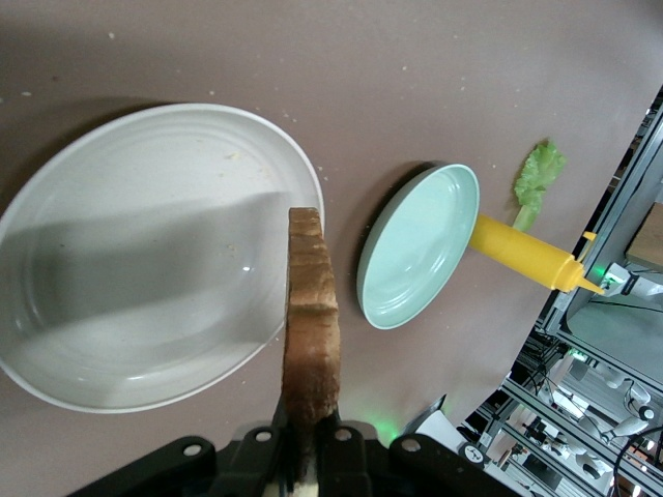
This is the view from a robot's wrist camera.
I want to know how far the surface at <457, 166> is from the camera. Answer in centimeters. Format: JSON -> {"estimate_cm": 41.0}
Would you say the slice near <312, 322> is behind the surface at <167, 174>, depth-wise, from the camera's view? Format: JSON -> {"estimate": false}
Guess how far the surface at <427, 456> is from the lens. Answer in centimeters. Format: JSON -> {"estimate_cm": 10.5}
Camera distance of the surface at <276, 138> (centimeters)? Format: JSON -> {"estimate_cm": 24.6}
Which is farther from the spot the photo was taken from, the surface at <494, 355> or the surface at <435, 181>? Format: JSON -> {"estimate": "surface at <494, 355>"}
